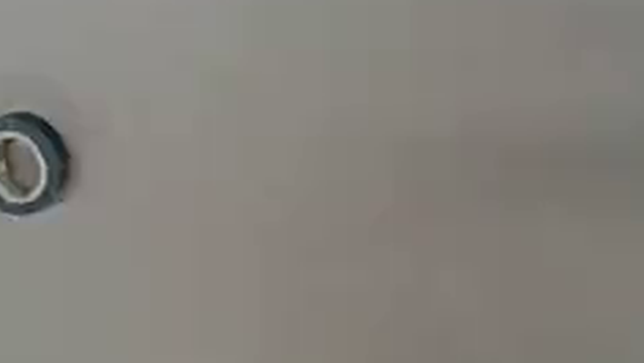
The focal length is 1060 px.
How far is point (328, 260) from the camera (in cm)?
60.3
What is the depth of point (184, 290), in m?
0.609
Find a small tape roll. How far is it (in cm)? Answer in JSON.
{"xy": [15, 165], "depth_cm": 58.6}
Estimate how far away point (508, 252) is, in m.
0.598
